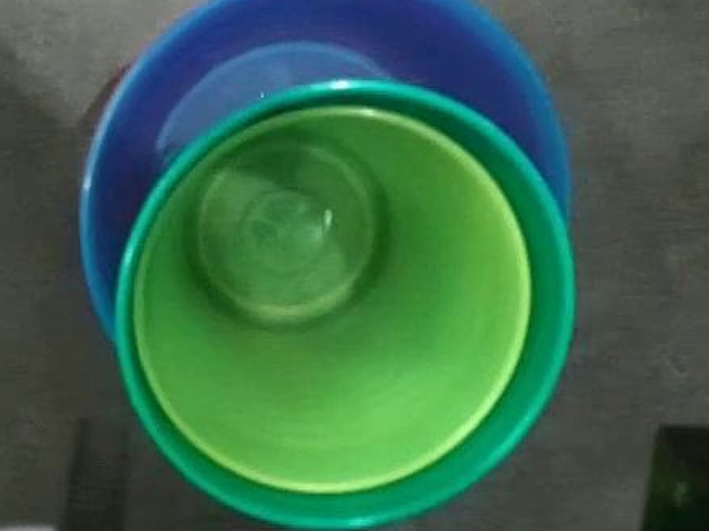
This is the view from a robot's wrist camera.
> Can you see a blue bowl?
Yes.
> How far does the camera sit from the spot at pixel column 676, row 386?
Approx. 14.8 in.
